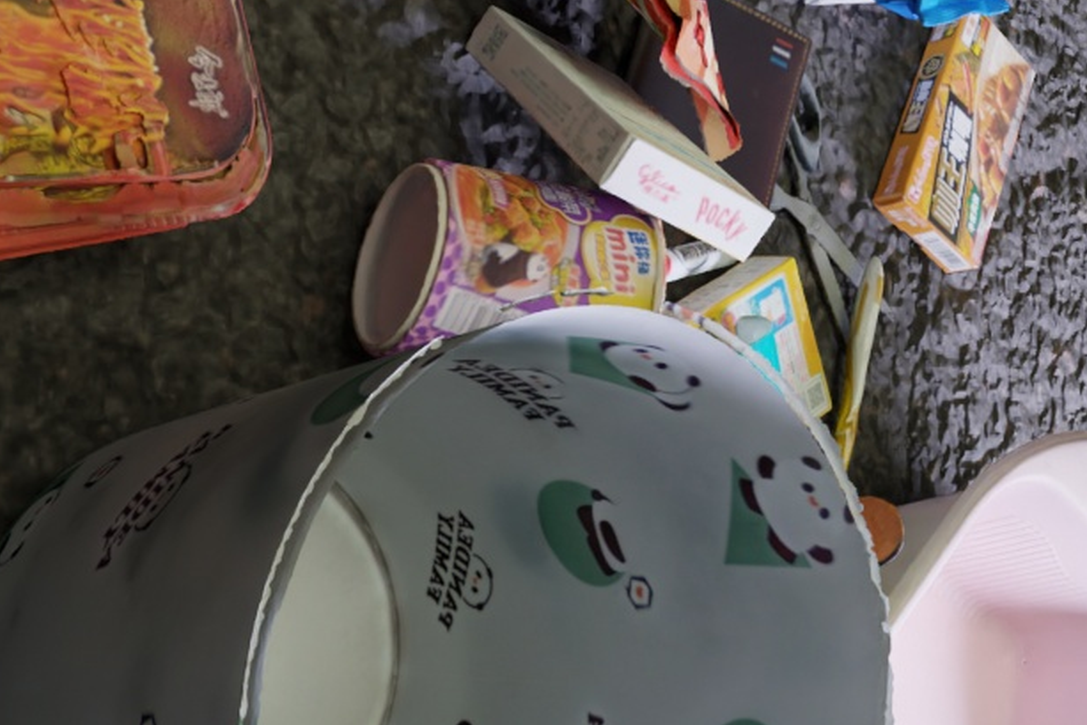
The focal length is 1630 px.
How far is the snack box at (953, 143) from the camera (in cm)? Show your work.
Opposite edges: (994, 21), (921, 248)
Physical size ≈ 14.3 cm
Apparent size = √((994 - 921)² + (248 - 21)²) = 238 px
Depth = focal length · physical size / apparent size = 1630 · 14.3 / 238 = 97.9 cm
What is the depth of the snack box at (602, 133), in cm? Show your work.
Opposite edges: (477, 22), (749, 257)
Physical size ≈ 15.7 cm
Apparent size = √((749 - 477)² + (257 - 22)²) = 359 px
Depth = focal length · physical size / apparent size = 1630 · 15.7 / 359 = 71.3 cm
